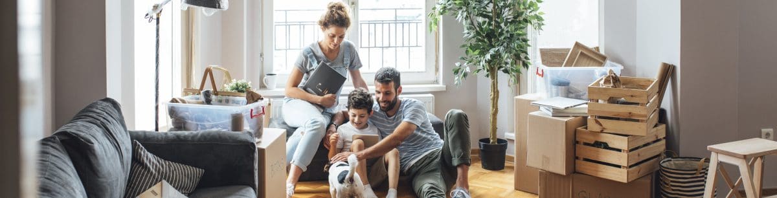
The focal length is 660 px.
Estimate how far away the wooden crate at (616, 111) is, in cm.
311.7
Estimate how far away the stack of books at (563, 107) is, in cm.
338.3
